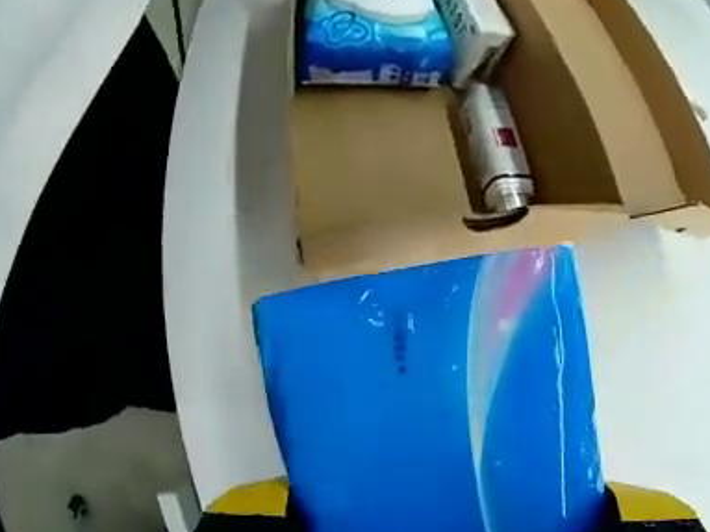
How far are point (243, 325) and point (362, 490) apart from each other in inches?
5.99

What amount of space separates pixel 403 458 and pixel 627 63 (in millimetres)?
394

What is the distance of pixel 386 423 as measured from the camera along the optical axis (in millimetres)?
81

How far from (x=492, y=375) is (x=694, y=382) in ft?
1.02

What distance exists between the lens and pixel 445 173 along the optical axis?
0.26 m

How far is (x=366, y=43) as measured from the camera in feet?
0.74

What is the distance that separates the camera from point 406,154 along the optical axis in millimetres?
256

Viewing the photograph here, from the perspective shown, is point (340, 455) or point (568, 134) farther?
point (568, 134)

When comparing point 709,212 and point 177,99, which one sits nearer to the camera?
point 709,212

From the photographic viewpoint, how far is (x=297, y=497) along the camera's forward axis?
0.270 ft

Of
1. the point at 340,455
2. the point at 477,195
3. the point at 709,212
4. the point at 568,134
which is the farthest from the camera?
the point at 477,195

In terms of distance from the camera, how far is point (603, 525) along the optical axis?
0.07 metres

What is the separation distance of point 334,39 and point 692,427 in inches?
16.21

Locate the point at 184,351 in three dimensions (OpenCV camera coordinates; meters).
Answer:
(-0.100, 0.045, 0.207)

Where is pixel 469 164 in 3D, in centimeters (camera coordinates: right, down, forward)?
(7.7, -7.3, 25.9)

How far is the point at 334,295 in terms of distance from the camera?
9.1 cm

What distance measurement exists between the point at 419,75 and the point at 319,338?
0.23 meters

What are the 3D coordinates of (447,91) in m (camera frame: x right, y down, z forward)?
(0.066, -0.138, 0.279)

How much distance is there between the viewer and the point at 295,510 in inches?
3.21

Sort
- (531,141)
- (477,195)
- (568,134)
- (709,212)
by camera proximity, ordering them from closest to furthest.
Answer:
1. (709,212)
2. (568,134)
3. (531,141)
4. (477,195)

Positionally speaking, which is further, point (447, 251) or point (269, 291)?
point (269, 291)

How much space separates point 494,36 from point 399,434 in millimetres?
257

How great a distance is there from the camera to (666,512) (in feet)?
0.19
